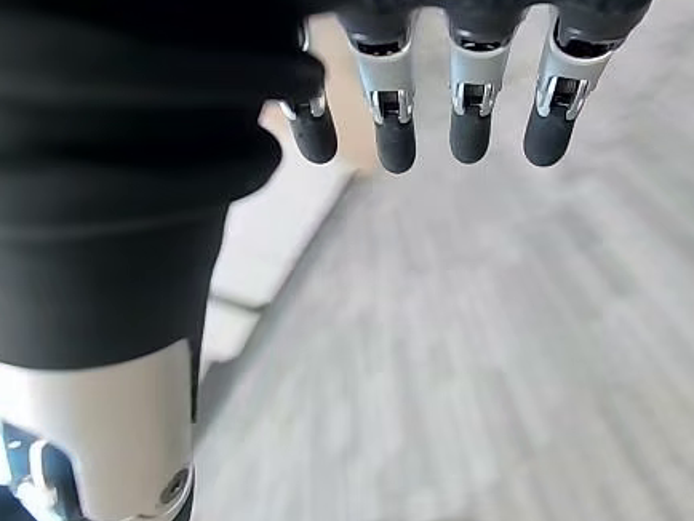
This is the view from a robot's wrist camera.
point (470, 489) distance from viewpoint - 101.4 cm
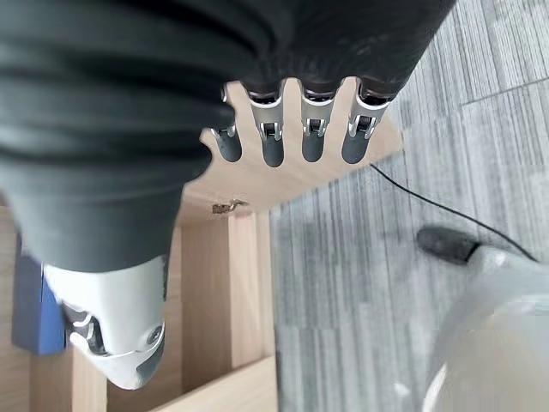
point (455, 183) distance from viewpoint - 57.9 cm
